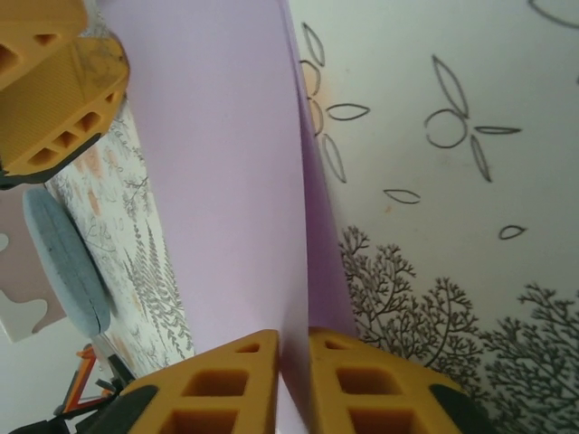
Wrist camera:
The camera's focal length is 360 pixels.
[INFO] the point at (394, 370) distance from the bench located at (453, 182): 38 millimeters
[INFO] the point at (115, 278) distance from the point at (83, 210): 63 millimeters
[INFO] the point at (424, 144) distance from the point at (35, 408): 796 millimeters
